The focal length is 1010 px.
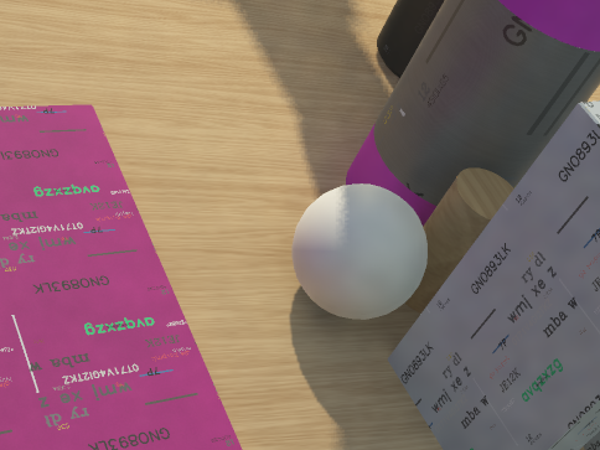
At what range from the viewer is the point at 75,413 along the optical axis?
15.77 inches

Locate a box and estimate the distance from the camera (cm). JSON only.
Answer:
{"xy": [577, 298], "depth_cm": 39.6}

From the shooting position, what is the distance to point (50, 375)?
408 mm

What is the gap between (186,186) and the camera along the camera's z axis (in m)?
0.530

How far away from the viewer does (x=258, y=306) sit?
1.615 ft

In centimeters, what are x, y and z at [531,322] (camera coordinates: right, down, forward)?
(9.6, 4.1, 41.7)

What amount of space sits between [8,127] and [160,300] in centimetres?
12.0

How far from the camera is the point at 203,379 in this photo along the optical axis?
0.434 meters

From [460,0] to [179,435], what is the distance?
0.791 feet

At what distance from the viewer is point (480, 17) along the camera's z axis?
0.468 m

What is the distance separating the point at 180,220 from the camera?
512 millimetres

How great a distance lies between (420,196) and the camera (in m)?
0.530

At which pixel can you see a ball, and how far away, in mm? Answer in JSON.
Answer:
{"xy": [360, 251], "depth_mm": 462}

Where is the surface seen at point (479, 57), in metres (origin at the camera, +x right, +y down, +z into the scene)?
(0.085, -0.079, 0.475)

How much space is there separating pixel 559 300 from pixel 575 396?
0.128 feet
